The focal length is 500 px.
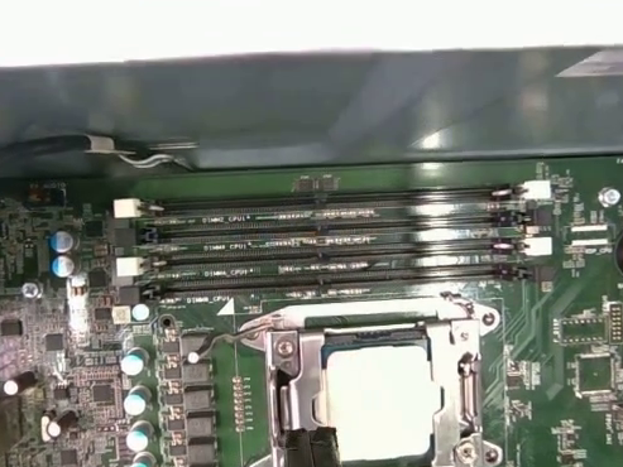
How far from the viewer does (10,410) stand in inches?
7.02

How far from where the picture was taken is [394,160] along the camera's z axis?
7.60 inches

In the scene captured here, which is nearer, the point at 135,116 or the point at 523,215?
the point at 135,116

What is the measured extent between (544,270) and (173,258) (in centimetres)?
14.8

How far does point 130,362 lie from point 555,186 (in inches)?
7.15

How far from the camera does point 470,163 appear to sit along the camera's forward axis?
196 millimetres

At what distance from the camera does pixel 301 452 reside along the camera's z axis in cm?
13.5

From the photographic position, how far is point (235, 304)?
19.3 cm

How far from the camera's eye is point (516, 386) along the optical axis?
207 millimetres

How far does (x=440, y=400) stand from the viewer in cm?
19.7

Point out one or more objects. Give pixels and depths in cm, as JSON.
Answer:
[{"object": "cpu", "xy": [378, 401], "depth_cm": 19.2}]

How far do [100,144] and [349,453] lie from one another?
0.469 feet

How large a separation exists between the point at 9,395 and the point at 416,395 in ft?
0.51

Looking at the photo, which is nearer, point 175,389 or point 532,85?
point 532,85

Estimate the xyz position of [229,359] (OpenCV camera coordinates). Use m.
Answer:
(-0.032, 0.049, 0.193)

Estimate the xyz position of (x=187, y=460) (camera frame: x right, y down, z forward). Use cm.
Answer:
(-4.8, 8.8, 18.8)

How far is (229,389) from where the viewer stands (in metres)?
0.19

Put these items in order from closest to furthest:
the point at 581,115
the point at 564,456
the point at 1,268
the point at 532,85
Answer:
the point at 532,85
the point at 581,115
the point at 1,268
the point at 564,456
